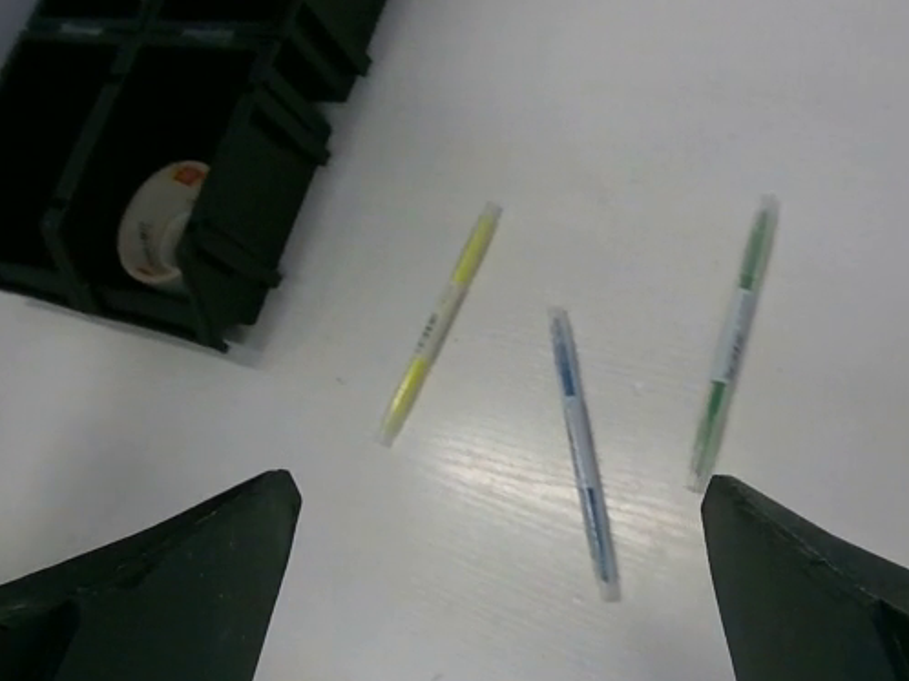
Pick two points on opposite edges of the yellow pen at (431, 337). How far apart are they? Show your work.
True size: about 15.3 cm
Opposite edges: (381, 443), (496, 204)
Size in pixels = sqrt((496 - 381)^2 + (443 - 204)^2) = 265 px
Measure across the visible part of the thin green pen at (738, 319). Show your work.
True size: about 15.6 cm
Opposite edges: (694, 491), (771, 196)
Size in pixels = sqrt((771 - 694)^2 + (491 - 196)^2) = 305 px
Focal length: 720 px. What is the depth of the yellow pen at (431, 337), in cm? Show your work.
Distance from the camera = focal length * true size / size in pixels = 720 * 15.3 / 265 = 41.6 cm
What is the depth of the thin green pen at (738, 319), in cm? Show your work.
Distance from the camera = focal length * true size / size in pixels = 720 * 15.6 / 305 = 36.8 cm
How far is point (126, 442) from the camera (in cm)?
47.1
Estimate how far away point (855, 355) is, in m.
0.330
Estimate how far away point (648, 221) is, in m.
0.384
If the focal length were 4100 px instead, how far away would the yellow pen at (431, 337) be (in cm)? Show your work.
Distance from the camera = focal length * true size / size in pixels = 4100 * 15.3 / 265 = 236.7 cm
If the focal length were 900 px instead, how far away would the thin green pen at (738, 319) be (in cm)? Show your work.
Distance from the camera = focal length * true size / size in pixels = 900 * 15.6 / 305 = 46.0 cm
